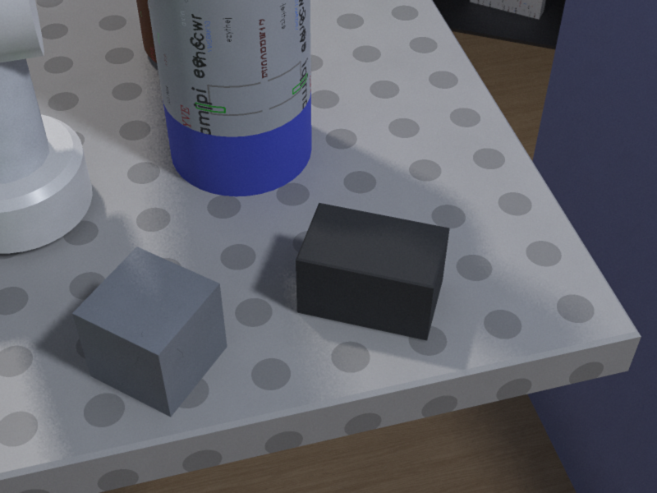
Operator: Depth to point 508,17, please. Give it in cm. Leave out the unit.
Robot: 224
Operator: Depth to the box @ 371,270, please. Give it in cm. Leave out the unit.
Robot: 42
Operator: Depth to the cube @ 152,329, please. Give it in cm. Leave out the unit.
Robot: 39
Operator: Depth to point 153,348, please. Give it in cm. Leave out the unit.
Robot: 38
